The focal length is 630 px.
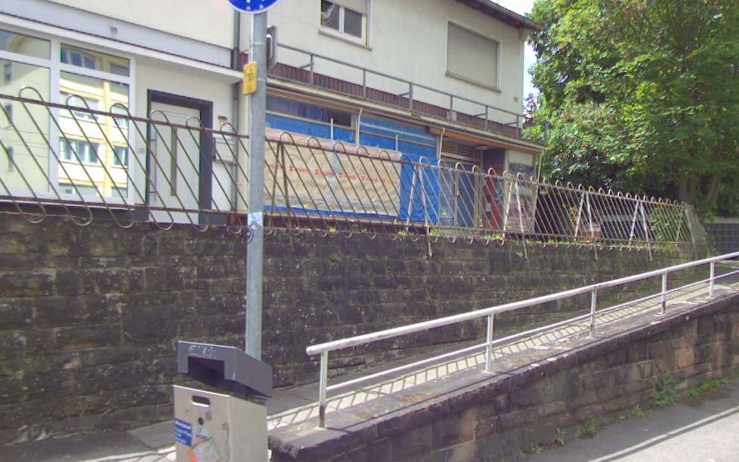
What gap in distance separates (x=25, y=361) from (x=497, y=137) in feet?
48.1

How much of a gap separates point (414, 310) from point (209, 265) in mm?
2649

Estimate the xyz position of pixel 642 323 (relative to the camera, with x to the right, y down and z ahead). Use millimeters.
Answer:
(2507, 823, 5914)

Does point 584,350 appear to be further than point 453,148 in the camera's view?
No

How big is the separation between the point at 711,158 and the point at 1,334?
12991 millimetres

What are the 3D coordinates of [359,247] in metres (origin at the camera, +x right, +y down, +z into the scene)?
(-0.12, 0.17, 6.87)

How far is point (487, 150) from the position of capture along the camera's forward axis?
1848 centimetres

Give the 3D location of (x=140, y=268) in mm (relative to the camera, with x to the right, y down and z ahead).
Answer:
(-1901, 301, 5137)

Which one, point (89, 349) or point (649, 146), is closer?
point (89, 349)

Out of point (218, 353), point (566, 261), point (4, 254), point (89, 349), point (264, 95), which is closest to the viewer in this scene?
point (264, 95)

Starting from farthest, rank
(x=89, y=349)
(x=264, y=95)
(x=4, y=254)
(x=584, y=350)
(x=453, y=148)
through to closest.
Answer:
1. (x=453, y=148)
2. (x=584, y=350)
3. (x=89, y=349)
4. (x=4, y=254)
5. (x=264, y=95)

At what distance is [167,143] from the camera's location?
13.3 m

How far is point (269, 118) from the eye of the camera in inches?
124

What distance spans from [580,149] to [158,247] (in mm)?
18951

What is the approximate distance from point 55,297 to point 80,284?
212 millimetres

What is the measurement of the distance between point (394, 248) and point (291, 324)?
66.6 inches

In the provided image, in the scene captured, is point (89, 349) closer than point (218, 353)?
Yes

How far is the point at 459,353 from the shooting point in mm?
7012

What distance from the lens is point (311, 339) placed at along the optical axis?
6205mm

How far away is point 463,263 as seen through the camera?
26.4 ft

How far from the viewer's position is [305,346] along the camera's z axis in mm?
6128

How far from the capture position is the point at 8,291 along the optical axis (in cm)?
445

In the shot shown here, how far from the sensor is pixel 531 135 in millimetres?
18580
